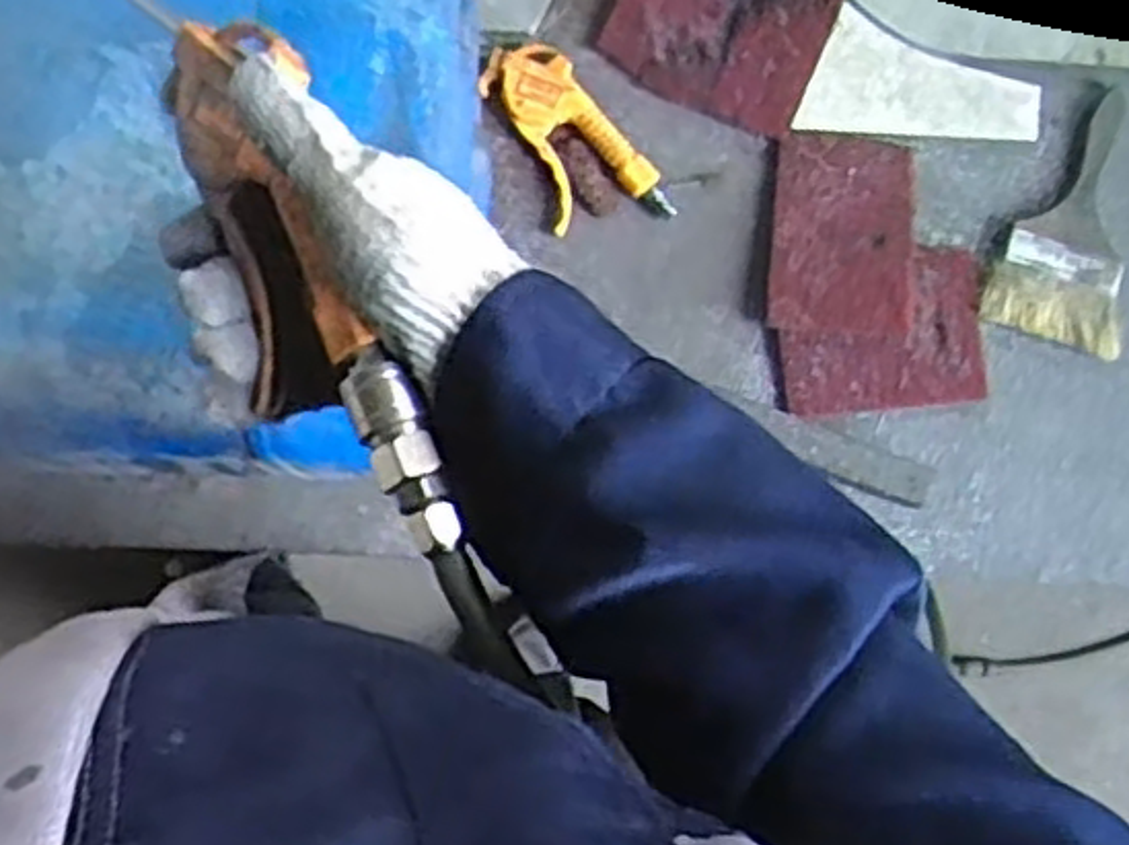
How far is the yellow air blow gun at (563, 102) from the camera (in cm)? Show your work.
Edge pixels: (490, 50), (676, 214)
Actual span across the view ≈ 17.5 cm
Span in the image = √((676 − 490)² + (214 − 50)²) = 248 px
Focal length ≈ 1220 px
Depth = focal length × actual span ÷ span in the image = 1220 × 17.5 ÷ 248 = 86.1 cm
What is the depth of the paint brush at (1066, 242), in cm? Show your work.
Edge pixels: (1111, 88), (1105, 362)
Actual span across the view ≈ 20.9 cm
Span in the image = √((1111 − 1105)² + (362 − 88)²) = 274 px
Depth = focal length × actual span ÷ span in the image = 1220 × 20.9 ÷ 274 = 93.1 cm
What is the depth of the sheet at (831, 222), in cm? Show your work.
Edge pixels: (839, 136), (840, 335)
Actual span across the view ≈ 14.5 cm
Span in the image = √((840 − 839)² + (335 − 136)²) = 199 px
Depth = focal length × actual span ÷ span in the image = 1220 × 14.5 ÷ 199 = 88.9 cm
